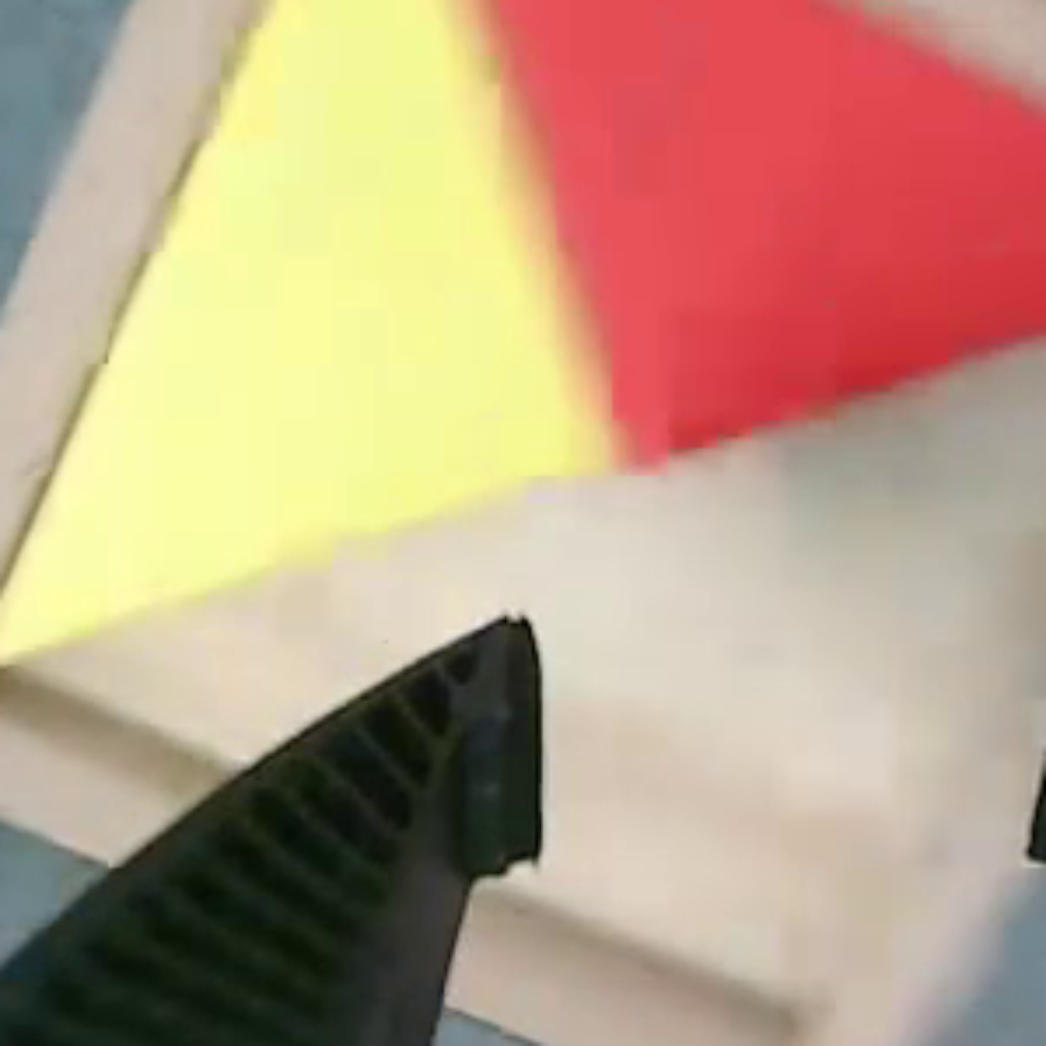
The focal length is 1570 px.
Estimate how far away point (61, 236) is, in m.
0.158
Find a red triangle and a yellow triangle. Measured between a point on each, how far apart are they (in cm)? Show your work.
Red triangle: at (809, 211), depth ≈ 15.9 cm
Yellow triangle: at (344, 358), depth ≈ 16.3 cm
Gap in the image plane ≈ 5.0 cm
Depth gap = 16.3 − 15.9 = 0.4 cm
Total distance = √(gap in the image plane² + depth gap²) = √(5.0² + 0.4²) = 5.0 cm
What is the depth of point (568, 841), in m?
0.179
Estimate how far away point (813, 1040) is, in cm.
18.2
